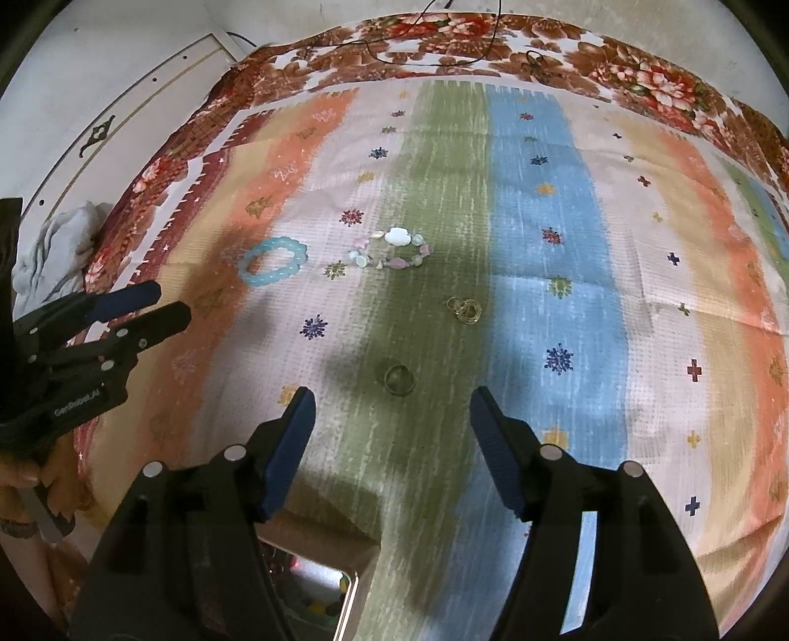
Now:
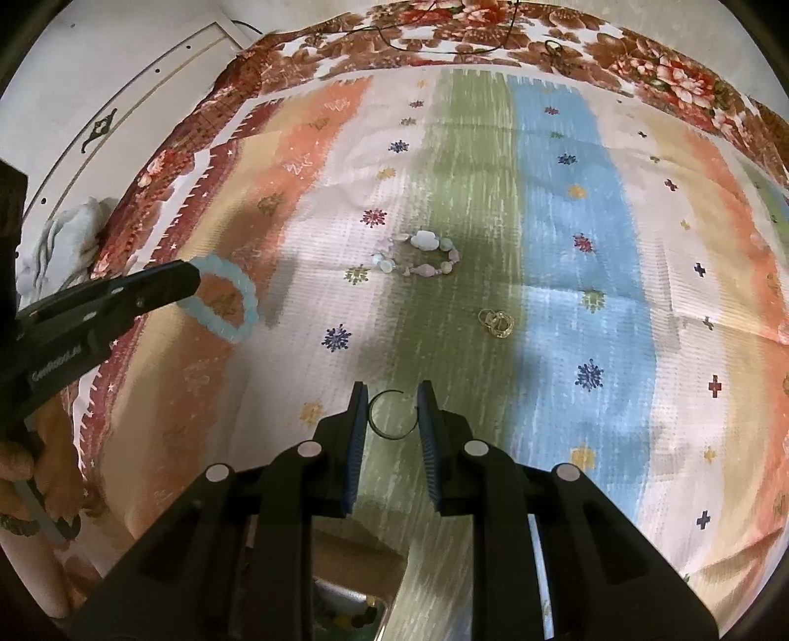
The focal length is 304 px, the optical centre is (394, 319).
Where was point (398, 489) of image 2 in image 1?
[369, 469]
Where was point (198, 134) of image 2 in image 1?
[192, 143]
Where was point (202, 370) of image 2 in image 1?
[189, 359]
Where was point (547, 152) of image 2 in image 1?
[519, 155]
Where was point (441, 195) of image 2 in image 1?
[415, 196]
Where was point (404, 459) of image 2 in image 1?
[376, 439]
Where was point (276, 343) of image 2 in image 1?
[259, 333]
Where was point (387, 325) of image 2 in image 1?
[361, 313]
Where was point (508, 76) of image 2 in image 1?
[486, 86]
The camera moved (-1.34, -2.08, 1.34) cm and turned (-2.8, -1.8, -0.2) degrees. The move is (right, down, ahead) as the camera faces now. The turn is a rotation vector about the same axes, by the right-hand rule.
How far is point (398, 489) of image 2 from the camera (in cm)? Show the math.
Match in image 1: (369, 469)
Lens distortion: too large to triangulate
Estimated depth ≈ 17.7 cm
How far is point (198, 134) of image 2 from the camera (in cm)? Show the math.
Match in image 1: (192, 143)
Lens distortion: too large to triangulate
Estimated depth ≈ 46.5 cm
